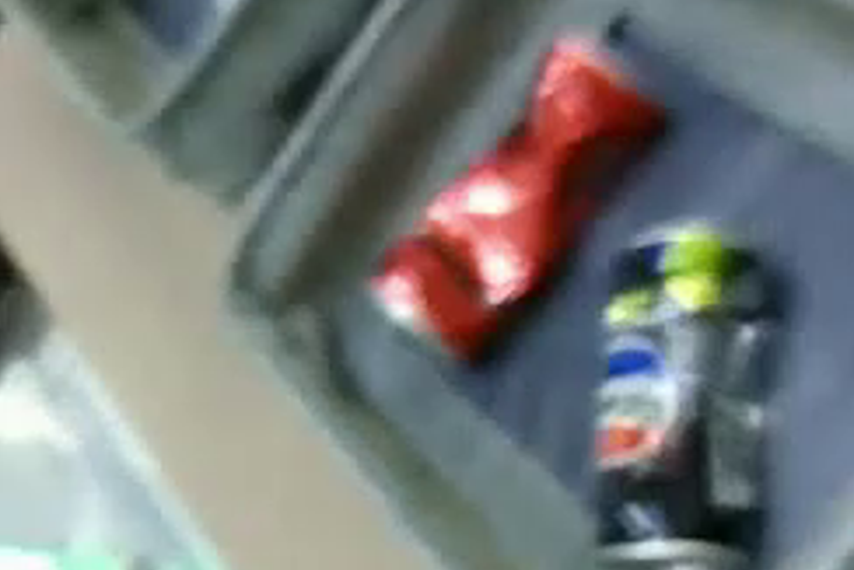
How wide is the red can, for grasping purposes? Somewhere near 5 cm.
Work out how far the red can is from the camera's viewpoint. Close to 48 cm.
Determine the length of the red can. Approximately 13 cm.
